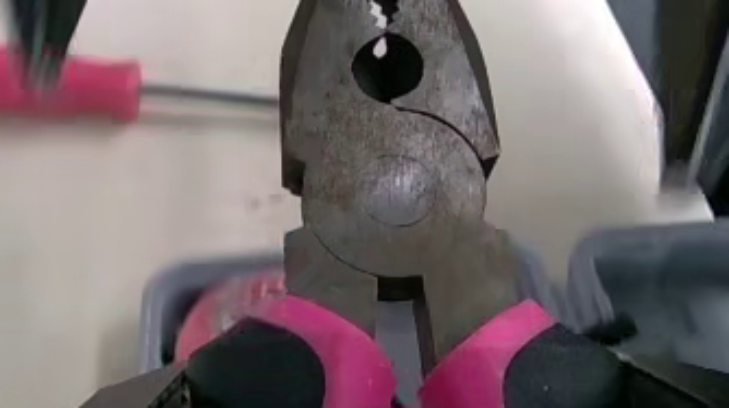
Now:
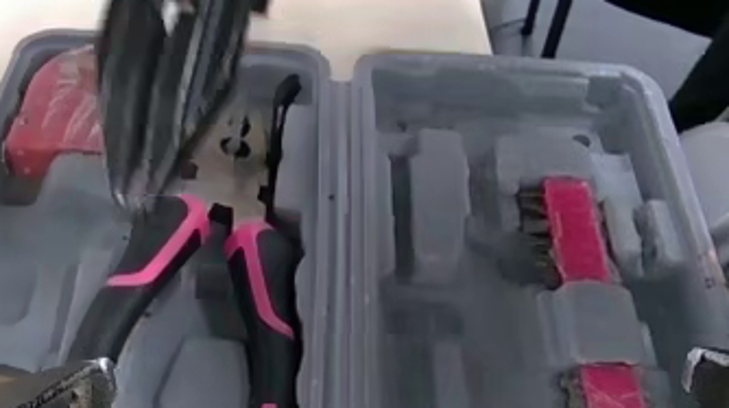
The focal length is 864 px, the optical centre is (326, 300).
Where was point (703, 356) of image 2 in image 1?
on the gripper
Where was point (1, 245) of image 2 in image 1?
out of view
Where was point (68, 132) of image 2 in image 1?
out of view
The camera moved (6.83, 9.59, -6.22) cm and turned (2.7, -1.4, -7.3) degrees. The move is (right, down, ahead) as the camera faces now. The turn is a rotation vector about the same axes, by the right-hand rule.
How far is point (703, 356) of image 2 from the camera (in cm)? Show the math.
In image 1: it moves with the camera, so can't triangulate
Depth by eye ~ 10.0 cm
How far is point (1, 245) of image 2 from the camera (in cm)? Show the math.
In image 1: out of view, so can't triangulate
Depth by eye ~ 27.0 cm
